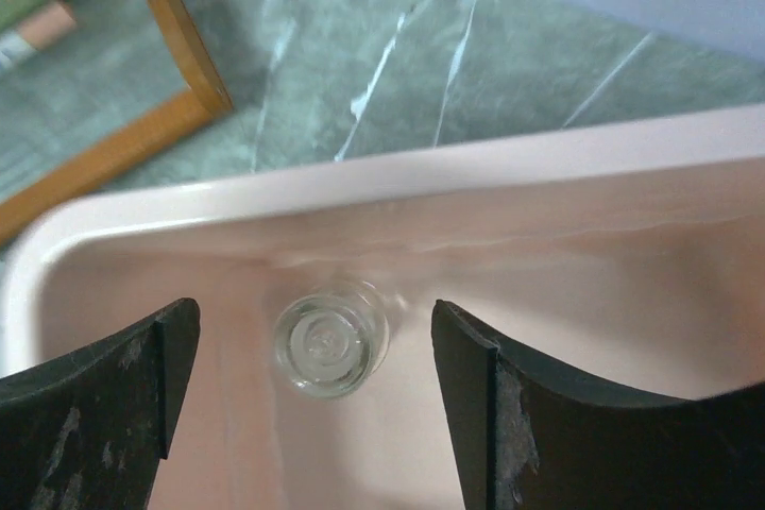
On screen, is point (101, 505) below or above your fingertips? below
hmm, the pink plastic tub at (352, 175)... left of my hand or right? right
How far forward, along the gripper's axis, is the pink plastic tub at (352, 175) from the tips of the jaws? ~0.5 cm
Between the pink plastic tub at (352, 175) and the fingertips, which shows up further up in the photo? the pink plastic tub at (352, 175)
